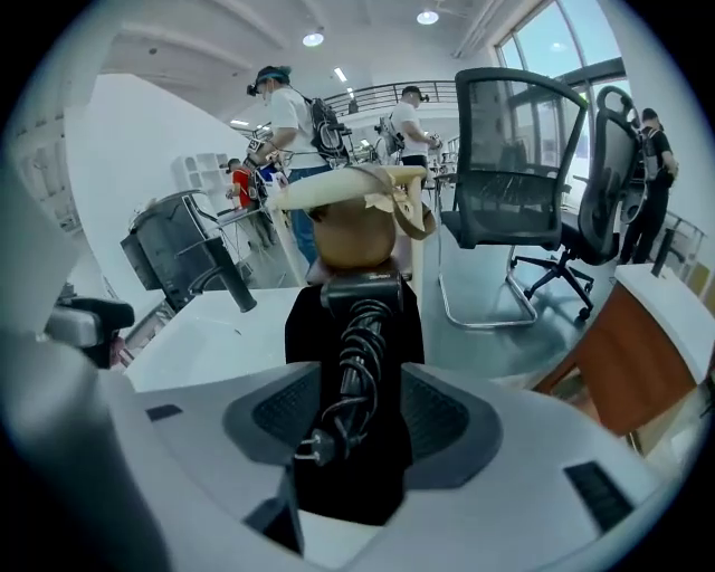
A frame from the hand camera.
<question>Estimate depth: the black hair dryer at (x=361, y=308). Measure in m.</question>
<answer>0.210 meters</answer>
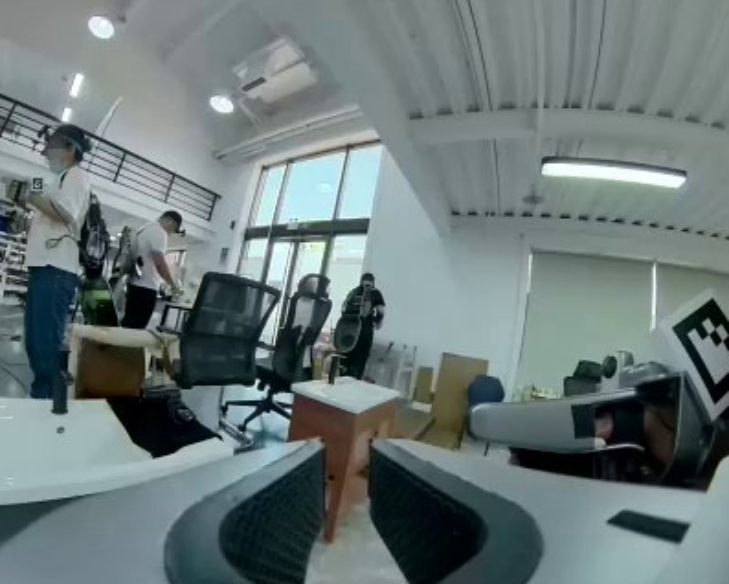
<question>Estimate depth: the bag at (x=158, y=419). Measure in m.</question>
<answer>0.618 meters</answer>
